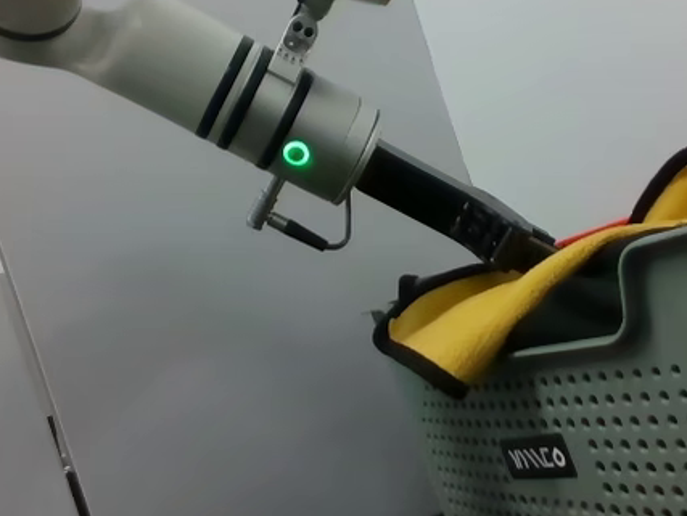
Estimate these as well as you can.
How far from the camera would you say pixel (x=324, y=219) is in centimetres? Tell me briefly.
The distance from the camera to pixel (x=324, y=219) is 80.1cm.

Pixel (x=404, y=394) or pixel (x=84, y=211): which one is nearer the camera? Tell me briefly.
Depth-wise, of pixel (x=404, y=394) and pixel (x=84, y=211), the nearer is pixel (x=404, y=394).

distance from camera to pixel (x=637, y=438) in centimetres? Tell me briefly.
Pixel (x=637, y=438) is at a depth of 41.0cm.

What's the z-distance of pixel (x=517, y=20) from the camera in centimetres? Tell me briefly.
Pixel (x=517, y=20) lies at roughly 77.0cm from the camera.

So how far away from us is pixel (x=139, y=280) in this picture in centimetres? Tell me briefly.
The estimated depth of pixel (x=139, y=280) from the camera is 73.9cm.

